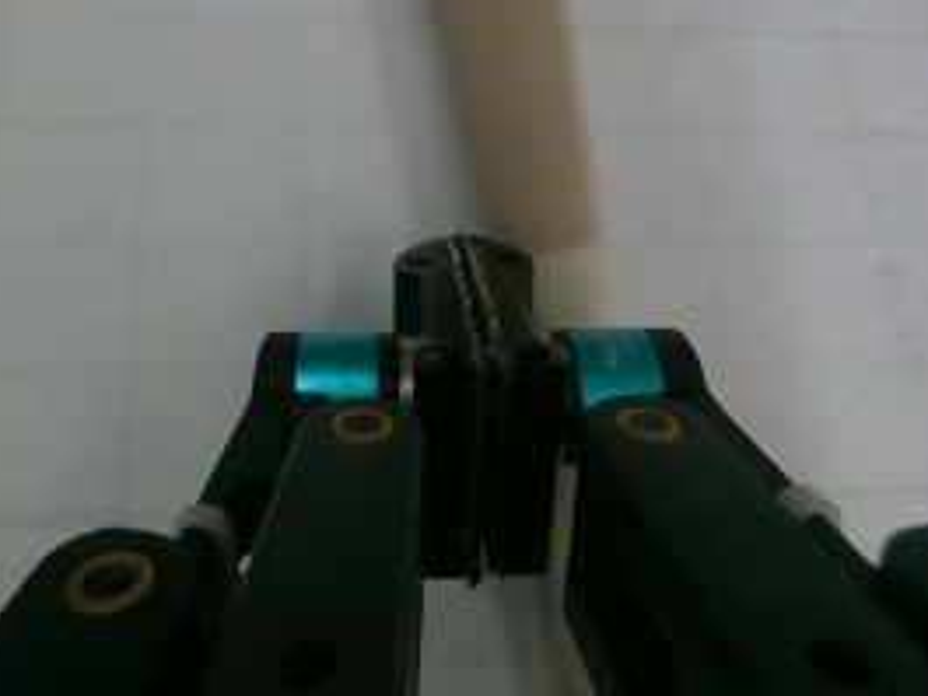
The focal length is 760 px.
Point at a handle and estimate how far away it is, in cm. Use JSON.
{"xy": [502, 29], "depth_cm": 13.0}
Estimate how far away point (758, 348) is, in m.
0.117
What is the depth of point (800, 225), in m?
0.124
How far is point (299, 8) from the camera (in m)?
0.128
